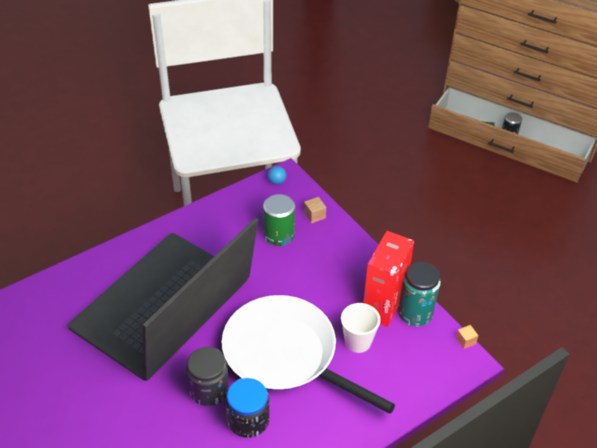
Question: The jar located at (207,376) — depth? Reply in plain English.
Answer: Measured from the camera, the jar located at (207,376) is 5.4 feet away.

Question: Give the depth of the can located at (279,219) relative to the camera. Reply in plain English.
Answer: The camera sees the can located at (279,219) at a depth of 6.4 feet.

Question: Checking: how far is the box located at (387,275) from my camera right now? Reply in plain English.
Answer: Seen from the camera, the box located at (387,275) lies at a depth of 5.7 feet.

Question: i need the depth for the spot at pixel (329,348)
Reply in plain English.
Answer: The scene depth at the spot at pixel (329,348) is 5.9 feet.

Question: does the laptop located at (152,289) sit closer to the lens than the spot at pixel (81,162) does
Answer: yes

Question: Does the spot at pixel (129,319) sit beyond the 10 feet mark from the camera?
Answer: no

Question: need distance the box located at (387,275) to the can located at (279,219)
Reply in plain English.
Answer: The real-world distance between the box located at (387,275) and the can located at (279,219) is approximately 1.1 feet.

